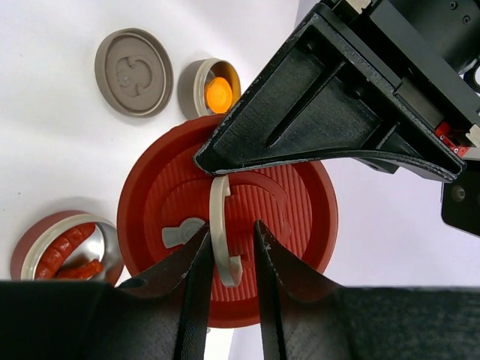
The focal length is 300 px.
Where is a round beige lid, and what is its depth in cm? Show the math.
Location: (133, 73)
Edges: (134, 28), (134, 115)
Span in the image = 115 − 28 = 87 px
Real span ≈ 11.4 cm
Depth = focal length × real span / span in the image = 300 × 11.4 / 87 = 39.3 cm
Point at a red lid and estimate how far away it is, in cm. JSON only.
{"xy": [166, 191], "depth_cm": 15.4}
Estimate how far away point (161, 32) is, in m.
0.44
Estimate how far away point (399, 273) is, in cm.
59.7
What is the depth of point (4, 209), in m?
0.30
